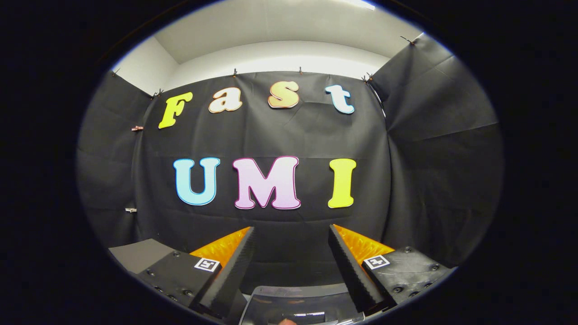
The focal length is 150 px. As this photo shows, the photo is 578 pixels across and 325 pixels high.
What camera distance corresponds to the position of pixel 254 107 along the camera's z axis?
78.0 cm

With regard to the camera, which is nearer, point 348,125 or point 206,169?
point 206,169

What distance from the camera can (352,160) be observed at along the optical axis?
2.520ft

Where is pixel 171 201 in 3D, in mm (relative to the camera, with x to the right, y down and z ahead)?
(-765, 258, 643)

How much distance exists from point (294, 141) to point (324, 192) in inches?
13.90

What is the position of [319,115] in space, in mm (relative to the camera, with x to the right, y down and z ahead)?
(156, -337, 805)

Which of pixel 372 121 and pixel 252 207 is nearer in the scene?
pixel 252 207

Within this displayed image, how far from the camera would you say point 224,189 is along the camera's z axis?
0.711 m

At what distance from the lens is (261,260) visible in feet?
2.164

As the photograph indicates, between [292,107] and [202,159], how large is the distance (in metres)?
0.631

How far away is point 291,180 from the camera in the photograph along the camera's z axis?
0.738 meters

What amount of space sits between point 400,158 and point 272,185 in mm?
763

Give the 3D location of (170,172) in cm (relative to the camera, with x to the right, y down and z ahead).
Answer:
(-77.3, 4.9, 66.3)

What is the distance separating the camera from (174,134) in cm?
69.6

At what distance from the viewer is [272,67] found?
85.1 cm

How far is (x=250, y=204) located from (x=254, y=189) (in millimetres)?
93

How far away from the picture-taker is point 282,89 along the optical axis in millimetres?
818

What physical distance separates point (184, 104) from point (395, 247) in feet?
5.836

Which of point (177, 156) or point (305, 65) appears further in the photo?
point (305, 65)

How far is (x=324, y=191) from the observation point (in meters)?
0.739

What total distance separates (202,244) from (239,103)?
3.417 ft
